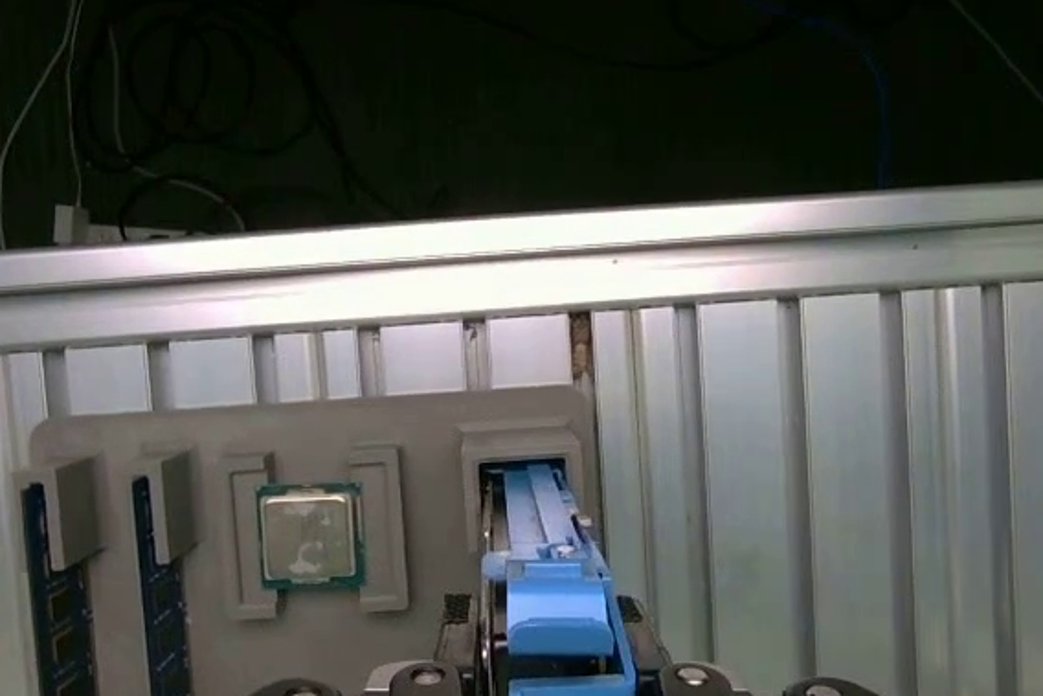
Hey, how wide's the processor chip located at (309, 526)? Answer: 3.5 centimeters
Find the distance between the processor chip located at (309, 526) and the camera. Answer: 25.4 centimeters
